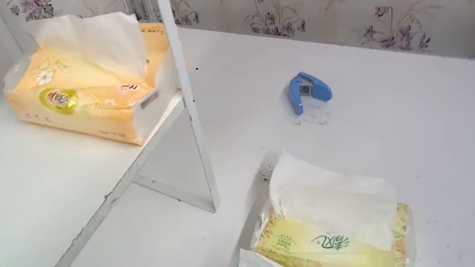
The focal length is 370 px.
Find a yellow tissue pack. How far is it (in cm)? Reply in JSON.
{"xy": [60, 92], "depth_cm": 28.1}
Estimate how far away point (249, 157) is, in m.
0.472
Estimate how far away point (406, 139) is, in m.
0.446
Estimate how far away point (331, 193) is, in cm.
36.3
